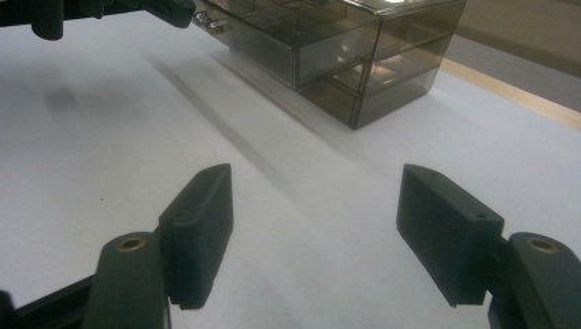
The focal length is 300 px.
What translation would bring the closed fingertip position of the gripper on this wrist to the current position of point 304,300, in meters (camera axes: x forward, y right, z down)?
(0.058, 0.000, 0.069)

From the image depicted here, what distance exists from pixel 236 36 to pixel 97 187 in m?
0.157

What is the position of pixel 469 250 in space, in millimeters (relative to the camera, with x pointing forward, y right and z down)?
(70, 42, 20)

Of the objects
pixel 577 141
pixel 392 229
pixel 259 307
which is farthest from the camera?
pixel 577 141

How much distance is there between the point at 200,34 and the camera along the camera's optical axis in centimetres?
43.4

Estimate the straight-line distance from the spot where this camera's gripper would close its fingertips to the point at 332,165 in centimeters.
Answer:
14.3

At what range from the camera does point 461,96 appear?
1.136ft

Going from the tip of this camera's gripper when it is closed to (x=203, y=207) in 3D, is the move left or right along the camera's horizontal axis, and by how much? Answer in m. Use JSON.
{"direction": "left", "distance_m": 0.030}

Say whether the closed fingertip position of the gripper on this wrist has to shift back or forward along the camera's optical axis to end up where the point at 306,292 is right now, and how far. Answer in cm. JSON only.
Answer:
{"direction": "forward", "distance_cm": 6.1}

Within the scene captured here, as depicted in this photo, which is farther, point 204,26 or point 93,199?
point 204,26

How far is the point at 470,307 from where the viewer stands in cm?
17.1

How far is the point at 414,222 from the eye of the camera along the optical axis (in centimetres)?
9.1

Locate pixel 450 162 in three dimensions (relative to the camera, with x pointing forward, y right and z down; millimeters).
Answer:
(262, 142, -3)

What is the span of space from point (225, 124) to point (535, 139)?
30.7 cm

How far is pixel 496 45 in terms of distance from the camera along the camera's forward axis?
2.174m

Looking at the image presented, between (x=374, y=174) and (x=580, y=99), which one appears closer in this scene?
(x=374, y=174)

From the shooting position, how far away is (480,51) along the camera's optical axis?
86.50 inches

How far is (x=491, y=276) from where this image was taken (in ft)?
0.231

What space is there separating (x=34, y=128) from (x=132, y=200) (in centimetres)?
14.1

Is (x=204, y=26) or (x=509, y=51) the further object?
(x=509, y=51)

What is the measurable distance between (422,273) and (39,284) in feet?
0.745

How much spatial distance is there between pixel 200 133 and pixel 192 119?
2.4 cm

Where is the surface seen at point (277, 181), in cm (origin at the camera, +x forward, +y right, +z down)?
(23.6, -0.9, 1.3)

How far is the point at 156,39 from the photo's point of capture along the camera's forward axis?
0.415m

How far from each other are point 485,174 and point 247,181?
7.97 inches

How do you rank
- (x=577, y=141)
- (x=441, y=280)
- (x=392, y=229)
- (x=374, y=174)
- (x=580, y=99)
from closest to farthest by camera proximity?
1. (x=441, y=280)
2. (x=392, y=229)
3. (x=374, y=174)
4. (x=577, y=141)
5. (x=580, y=99)

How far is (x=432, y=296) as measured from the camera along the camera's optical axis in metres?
0.175
